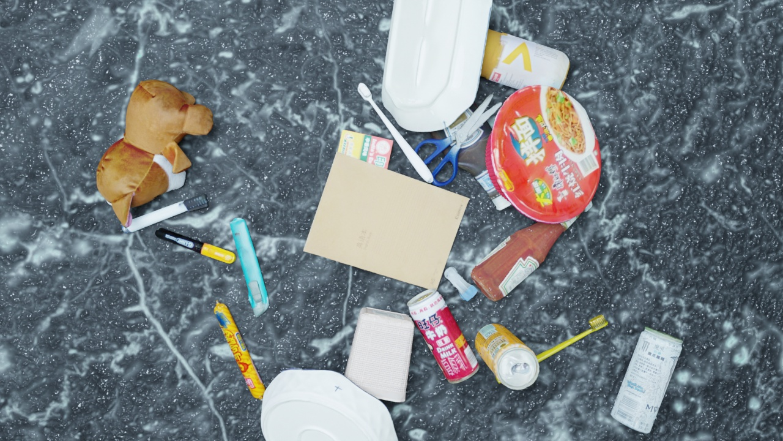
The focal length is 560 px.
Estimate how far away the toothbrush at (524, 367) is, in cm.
85.2
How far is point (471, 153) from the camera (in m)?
0.80
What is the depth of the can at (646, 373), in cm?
83.6
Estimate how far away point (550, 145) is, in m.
0.76
